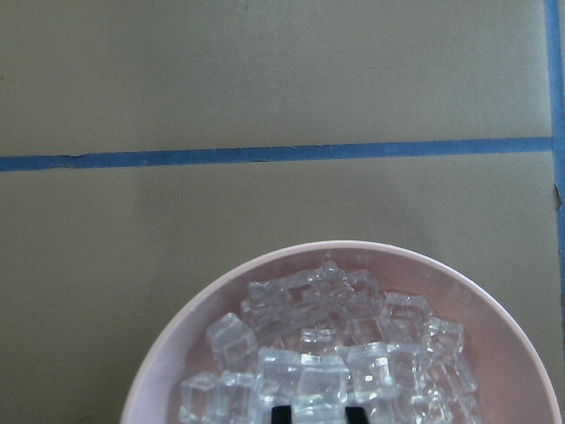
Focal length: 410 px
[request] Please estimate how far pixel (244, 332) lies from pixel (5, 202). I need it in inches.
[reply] It's about 7.2 inches.
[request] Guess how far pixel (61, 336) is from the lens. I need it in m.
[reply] It's 0.271 metres away.
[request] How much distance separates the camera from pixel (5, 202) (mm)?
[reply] Maybe 272 millimetres.
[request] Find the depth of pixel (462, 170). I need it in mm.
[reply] About 286 millimetres from the camera.
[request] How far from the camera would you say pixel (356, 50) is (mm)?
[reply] That's 285 millimetres.
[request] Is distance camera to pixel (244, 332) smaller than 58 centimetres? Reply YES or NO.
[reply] YES.
